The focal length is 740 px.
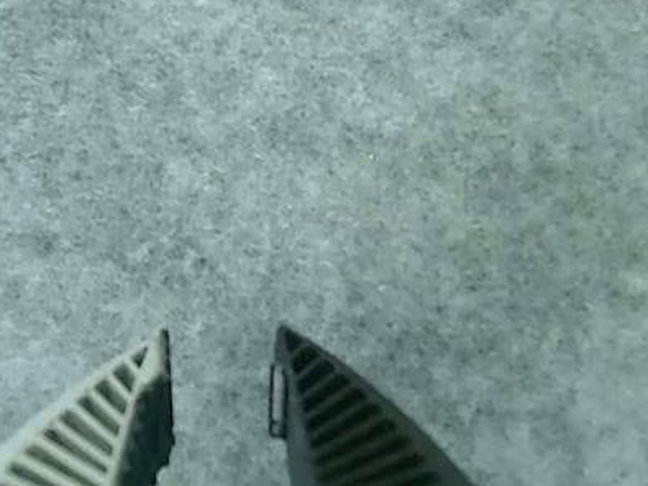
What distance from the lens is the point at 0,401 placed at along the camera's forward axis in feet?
0.530

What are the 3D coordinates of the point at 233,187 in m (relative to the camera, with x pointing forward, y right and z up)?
(0.175, -0.021, 0.013)

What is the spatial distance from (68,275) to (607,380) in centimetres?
13.0

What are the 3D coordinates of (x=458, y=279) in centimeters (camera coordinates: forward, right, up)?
(18.2, 3.2, -0.9)

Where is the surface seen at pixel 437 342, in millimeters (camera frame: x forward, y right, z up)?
(178, 26, -23)

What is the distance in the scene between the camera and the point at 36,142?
16.9 centimetres

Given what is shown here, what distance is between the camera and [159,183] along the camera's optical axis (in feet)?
0.567

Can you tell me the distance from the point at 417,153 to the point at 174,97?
0.197 feet

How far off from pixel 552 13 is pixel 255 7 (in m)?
0.076

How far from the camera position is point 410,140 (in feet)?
0.609

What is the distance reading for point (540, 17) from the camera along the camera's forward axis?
0.198 metres

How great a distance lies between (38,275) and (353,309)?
2.89 inches

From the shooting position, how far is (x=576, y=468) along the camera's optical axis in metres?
0.181

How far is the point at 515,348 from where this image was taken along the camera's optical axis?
18.2 cm

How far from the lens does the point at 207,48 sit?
0.179m

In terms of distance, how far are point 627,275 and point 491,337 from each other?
3.8cm

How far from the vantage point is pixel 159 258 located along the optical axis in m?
0.170
